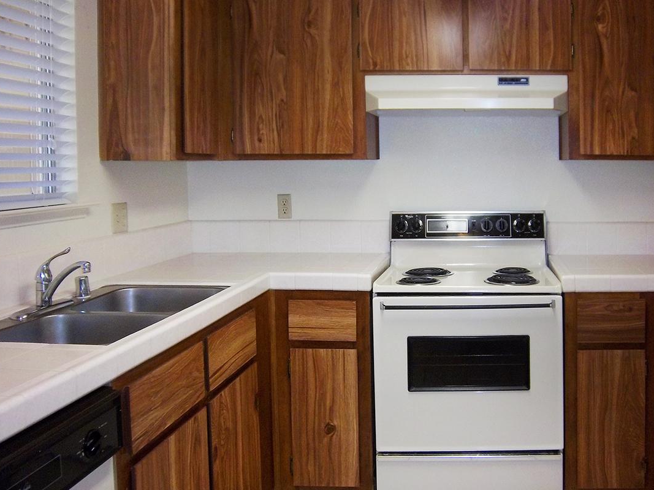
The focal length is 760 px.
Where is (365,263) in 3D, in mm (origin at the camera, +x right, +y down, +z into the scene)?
(153, 74, 3037)

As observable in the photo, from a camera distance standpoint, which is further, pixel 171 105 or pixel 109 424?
pixel 171 105

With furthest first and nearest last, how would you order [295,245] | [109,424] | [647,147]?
1. [295,245]
2. [647,147]
3. [109,424]

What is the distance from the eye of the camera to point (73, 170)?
2485 millimetres

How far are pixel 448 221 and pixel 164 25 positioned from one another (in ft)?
4.67

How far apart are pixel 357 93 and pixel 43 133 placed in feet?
4.00

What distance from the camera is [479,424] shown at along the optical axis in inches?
109

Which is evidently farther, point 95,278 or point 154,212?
point 154,212

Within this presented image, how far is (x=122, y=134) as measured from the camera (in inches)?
103

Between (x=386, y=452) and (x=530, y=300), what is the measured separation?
768 millimetres

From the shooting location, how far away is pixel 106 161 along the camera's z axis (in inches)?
106

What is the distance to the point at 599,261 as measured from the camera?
3.04m

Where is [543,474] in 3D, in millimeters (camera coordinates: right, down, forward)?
(788, 836, 2783)

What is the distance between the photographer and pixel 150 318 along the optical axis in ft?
6.95

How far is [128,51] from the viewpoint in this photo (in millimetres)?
2586

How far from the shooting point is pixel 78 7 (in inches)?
97.8

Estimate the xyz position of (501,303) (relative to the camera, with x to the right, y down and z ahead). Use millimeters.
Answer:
(616, 207, 2713)

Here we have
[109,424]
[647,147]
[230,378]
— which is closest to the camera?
[109,424]

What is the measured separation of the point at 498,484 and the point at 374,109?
1481 millimetres

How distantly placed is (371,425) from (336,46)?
1.46 metres

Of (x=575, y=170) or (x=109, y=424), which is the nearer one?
(x=109, y=424)

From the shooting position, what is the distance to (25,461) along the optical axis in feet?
4.08

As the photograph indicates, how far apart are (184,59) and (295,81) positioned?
53cm
